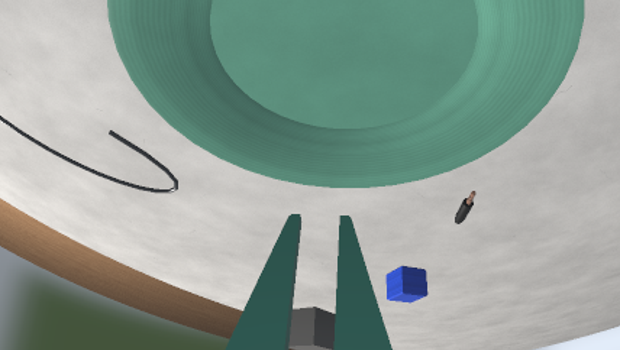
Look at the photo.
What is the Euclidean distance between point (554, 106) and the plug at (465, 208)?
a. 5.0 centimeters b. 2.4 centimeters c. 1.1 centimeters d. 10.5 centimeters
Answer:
d. 10.5 centimeters
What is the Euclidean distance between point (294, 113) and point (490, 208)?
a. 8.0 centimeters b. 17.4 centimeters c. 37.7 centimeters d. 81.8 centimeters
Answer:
b. 17.4 centimeters
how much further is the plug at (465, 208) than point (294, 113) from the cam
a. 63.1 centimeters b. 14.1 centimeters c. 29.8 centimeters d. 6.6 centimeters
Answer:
d. 6.6 centimeters
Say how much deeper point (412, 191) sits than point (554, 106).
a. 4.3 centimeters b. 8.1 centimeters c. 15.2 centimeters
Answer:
b. 8.1 centimeters
